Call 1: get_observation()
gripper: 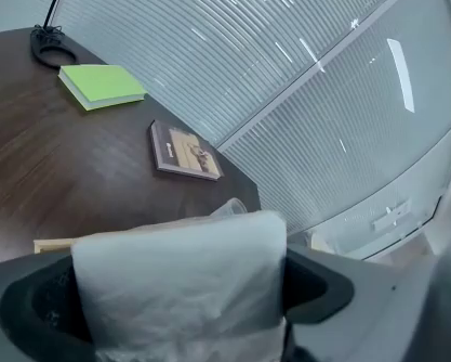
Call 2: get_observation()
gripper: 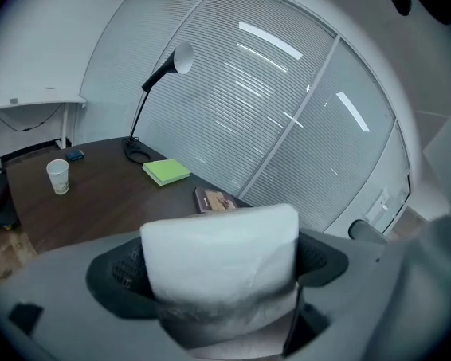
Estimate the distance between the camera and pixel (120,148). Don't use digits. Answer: Fifty-five centimetres.
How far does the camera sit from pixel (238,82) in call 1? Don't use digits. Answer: Sixty centimetres.
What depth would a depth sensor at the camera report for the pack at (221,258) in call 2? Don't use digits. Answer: Six centimetres.
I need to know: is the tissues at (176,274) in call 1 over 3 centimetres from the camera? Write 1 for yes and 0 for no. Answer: 1
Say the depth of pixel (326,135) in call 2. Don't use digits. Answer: Seventy centimetres.
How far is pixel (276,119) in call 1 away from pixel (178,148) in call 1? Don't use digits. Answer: Fifty centimetres.
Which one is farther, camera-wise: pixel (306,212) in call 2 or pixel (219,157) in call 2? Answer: Pixel (306,212) in call 2.
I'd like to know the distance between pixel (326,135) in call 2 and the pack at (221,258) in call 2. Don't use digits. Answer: One hundred five centimetres.
